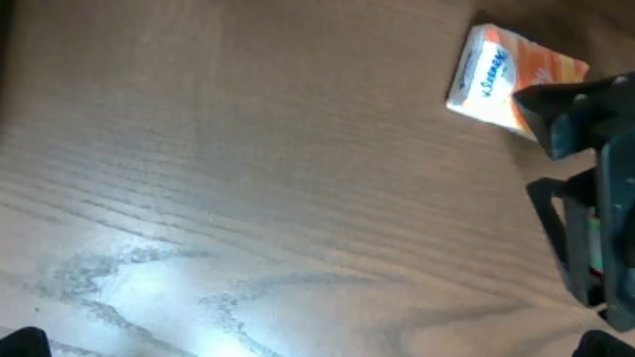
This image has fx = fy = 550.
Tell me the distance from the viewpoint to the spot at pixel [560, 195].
9.3 in
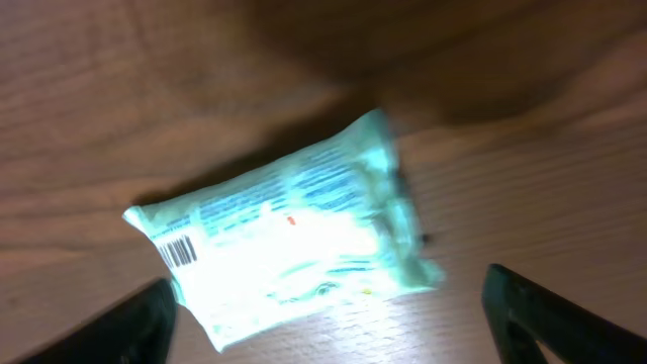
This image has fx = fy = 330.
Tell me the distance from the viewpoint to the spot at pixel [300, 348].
7.1 in
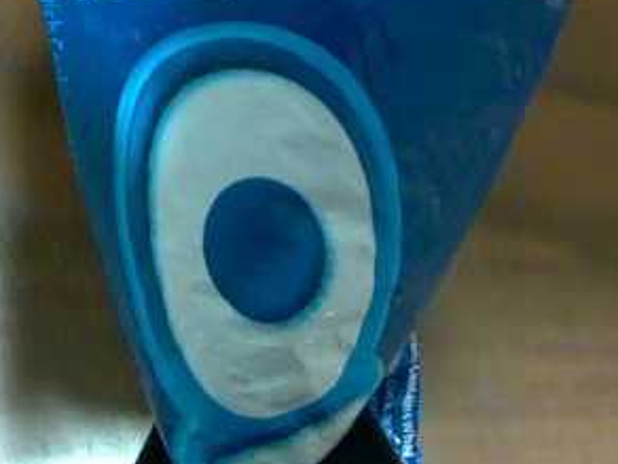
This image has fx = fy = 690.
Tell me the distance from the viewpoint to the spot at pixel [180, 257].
2.4 in
